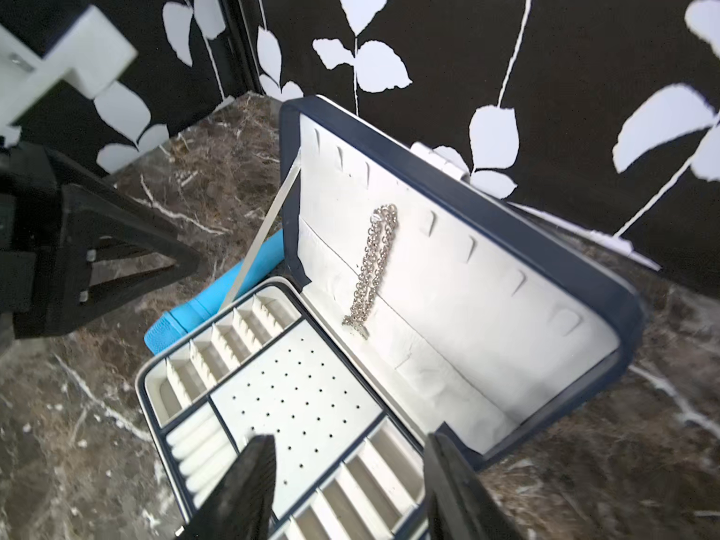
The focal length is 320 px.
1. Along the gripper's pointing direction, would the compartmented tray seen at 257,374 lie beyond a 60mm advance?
Yes
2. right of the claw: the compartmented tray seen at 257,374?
No
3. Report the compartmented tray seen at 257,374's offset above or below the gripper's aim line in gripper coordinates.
108mm down
